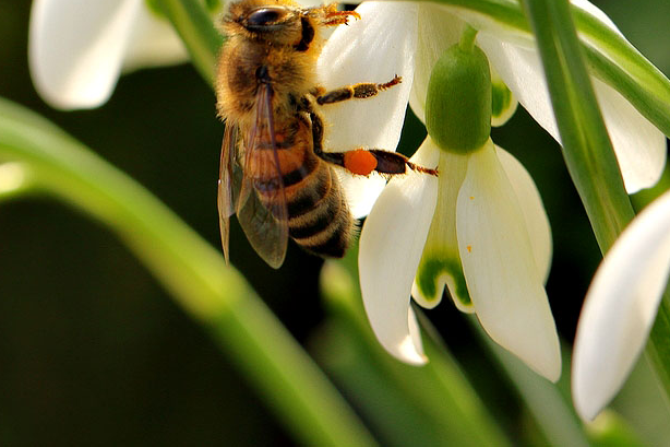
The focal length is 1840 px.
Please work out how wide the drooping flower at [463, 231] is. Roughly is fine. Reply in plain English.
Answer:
Maybe 1 cm.
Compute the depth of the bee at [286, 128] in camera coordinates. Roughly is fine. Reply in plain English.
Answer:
Estimated at 11 cm.
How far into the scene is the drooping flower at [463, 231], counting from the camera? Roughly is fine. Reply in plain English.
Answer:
I'd say 9 cm.
